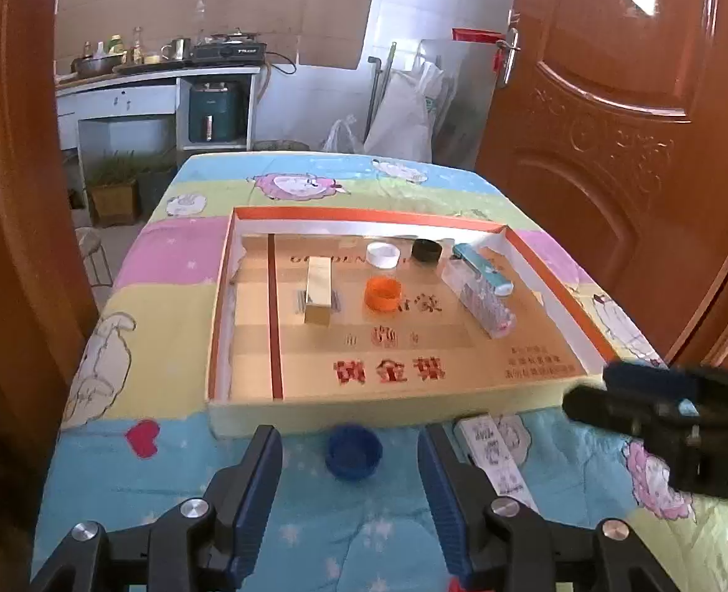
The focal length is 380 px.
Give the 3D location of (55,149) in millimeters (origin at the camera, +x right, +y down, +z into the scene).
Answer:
(-196, -102, 173)

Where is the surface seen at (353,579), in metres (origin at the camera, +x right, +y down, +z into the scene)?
(-0.004, 0.130, 0.141)

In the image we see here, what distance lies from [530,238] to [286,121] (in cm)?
177.2

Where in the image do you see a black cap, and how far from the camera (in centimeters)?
[426, 250], 37.0 centimeters

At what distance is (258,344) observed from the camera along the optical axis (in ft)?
0.815

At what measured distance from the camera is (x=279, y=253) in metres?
0.345

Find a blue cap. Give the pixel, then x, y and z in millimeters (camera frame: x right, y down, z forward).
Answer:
(355,452), at (-4, 83, 192)

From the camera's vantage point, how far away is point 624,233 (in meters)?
0.620

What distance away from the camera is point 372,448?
7.60 inches

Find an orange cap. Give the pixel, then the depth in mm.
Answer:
(383,294), 305 mm

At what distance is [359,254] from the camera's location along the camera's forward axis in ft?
1.190

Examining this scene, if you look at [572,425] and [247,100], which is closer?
[572,425]

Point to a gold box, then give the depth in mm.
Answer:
[319, 291], 273 mm

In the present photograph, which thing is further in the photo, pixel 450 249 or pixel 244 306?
pixel 450 249

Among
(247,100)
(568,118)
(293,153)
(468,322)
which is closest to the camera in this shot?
(468,322)

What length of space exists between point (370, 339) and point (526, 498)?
0.150 meters

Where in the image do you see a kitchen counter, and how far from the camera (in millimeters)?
(156, 75), 1206 millimeters

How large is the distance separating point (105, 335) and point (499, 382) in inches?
11.24

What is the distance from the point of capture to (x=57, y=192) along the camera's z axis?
0.606ft

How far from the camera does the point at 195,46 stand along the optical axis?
1.242 meters

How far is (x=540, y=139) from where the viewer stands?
2.771 ft

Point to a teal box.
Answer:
(482, 269)

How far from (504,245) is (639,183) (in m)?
0.434
